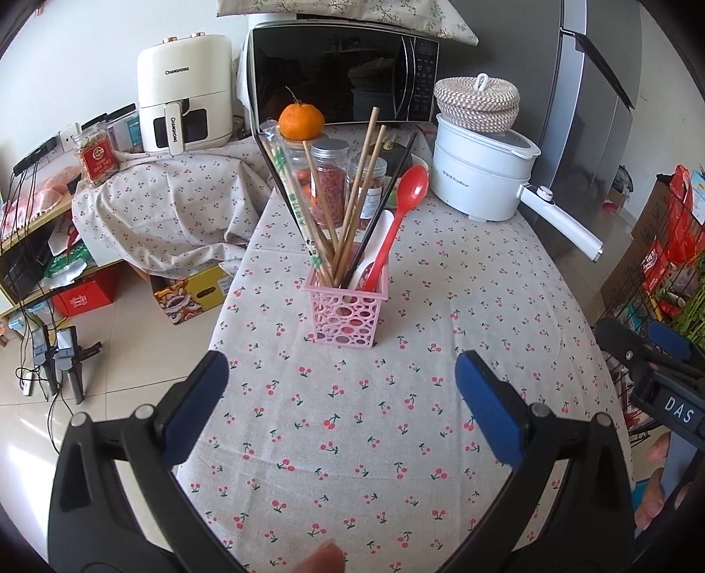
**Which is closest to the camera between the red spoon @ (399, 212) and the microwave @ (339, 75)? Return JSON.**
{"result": "red spoon"}

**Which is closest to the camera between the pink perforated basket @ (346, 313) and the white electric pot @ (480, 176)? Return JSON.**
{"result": "pink perforated basket"}

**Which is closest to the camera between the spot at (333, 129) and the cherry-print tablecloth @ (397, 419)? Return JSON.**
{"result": "cherry-print tablecloth @ (397, 419)"}

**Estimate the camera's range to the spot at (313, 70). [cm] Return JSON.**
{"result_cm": 44.3}

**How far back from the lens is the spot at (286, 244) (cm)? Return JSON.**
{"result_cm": 43.6}

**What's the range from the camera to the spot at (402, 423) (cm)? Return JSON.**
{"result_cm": 24.8}

